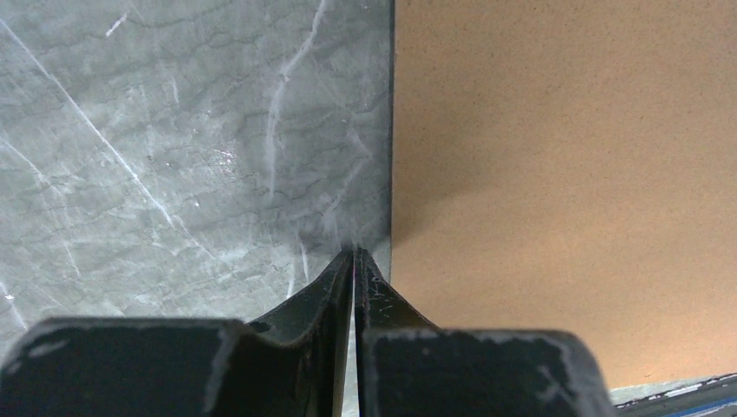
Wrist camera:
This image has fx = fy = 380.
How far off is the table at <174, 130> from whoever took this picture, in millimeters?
107 mm, roughly.

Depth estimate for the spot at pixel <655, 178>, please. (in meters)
Depth: 0.142 m.

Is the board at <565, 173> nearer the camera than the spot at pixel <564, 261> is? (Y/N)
Y.

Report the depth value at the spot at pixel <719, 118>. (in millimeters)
Somewhere near 129 mm.

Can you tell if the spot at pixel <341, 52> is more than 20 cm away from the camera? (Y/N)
N.

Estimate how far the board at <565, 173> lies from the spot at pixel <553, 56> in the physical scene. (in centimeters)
Roughly 4.5 cm.

